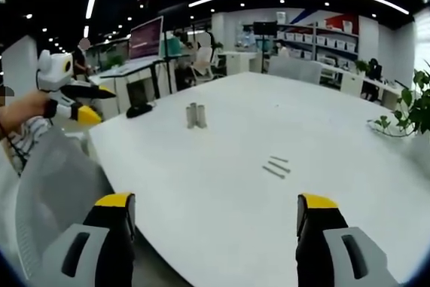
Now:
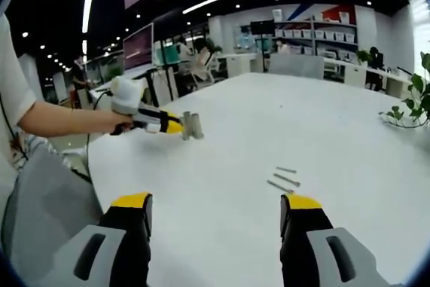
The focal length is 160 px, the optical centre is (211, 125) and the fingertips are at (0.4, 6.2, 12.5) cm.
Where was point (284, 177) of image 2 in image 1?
[277, 165]
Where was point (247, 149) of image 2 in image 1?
[246, 140]
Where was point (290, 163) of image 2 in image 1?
[284, 155]
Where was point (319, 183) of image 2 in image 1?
[312, 178]
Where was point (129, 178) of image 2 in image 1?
[136, 160]
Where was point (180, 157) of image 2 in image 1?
[184, 144]
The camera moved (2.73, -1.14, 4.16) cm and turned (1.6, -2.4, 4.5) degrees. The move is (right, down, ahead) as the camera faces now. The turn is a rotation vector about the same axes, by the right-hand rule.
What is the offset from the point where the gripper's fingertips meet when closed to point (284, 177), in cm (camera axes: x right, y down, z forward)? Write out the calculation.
In image 1: (277, 165)
Lens distortion: too large to triangulate
Estimated depth ≈ 25.0 cm
Right of the camera ≈ 12.9 cm
Down from the camera ≈ 9.1 cm
From the fingertips = (right, down, depth) − fingertips = (12.9, 9.1, 25.0) − (0.4, 6.2, 12.5) = (12.5, 2.9, 12.5) cm
Between the fingers? no
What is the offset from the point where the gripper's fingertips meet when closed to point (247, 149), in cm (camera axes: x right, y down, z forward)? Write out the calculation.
In image 1: (246, 140)
Lens distortion: small
Corrected for the turn = (246, 140) rotated by (-1.6, 2.4, -4.5) degrees = (254, 142)
Disparity in x = 254 − 247 = 7 px, too small to triangulate
Estimated depth ≈ 34.2 cm
Right of the camera ≈ 7.9 cm
Down from the camera ≈ 5.2 cm
From the fingertips = (right, down, depth) − fingertips = (7.9, 5.2, 34.2) − (0.4, 6.2, 12.5) = (7.5, -1.0, 21.7) cm
Between the fingers? no
